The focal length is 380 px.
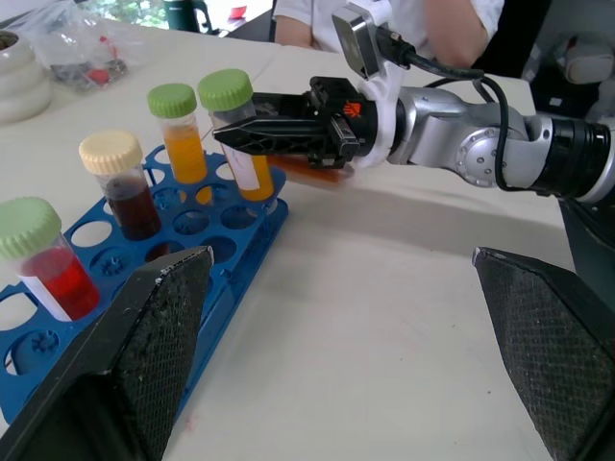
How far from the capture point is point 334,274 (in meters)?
0.318

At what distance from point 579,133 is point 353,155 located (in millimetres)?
166

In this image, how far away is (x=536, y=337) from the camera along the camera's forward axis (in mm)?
74

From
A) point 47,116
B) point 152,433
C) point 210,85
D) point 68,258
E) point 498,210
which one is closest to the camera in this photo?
point 152,433

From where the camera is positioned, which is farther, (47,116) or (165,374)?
(47,116)

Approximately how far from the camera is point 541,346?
0.239 feet

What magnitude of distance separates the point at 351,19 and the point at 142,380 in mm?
239

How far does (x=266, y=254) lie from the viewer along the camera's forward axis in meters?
0.329

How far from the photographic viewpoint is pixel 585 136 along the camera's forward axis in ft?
0.893

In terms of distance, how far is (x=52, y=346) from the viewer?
224mm

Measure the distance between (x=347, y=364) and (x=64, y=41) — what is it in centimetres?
59.4

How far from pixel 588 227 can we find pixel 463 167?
0.444 ft

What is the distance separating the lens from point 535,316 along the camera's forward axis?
0.074 m

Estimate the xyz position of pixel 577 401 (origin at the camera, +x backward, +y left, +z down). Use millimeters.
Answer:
(-64, -45, 28)

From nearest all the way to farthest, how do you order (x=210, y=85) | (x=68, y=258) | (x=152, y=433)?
(x=152, y=433) → (x=68, y=258) → (x=210, y=85)

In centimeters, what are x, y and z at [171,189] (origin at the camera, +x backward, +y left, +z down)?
(-31.5, 11.1, -3.6)

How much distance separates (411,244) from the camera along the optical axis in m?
0.345

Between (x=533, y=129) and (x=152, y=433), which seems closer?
(x=152, y=433)

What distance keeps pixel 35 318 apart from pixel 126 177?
0.331 feet

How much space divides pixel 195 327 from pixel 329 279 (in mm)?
231

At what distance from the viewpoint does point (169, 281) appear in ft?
0.244

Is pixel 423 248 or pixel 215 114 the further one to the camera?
pixel 423 248

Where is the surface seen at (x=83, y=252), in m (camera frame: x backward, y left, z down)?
(-0.264, 0.155, 0.013)
